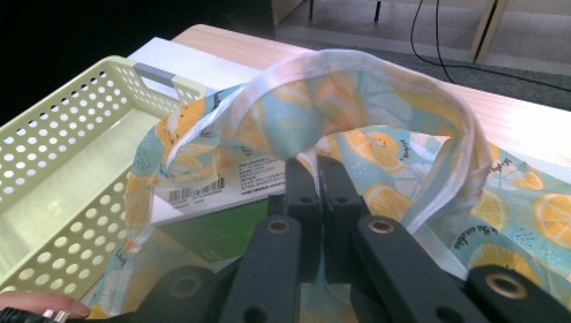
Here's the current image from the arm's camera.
Could you estimate how far pixel <96, 255> is from the camera?
=> Looks like 27.4cm.
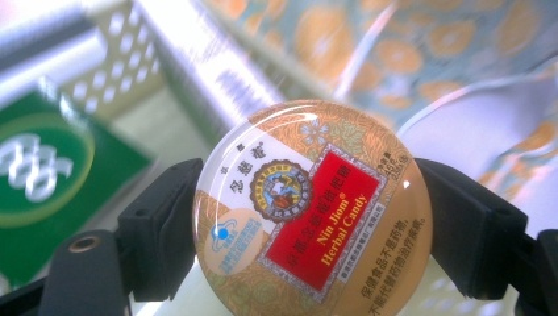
Could you estimate how far pixel <386, 213> is from the camera?
=> Looks like 7.5cm.
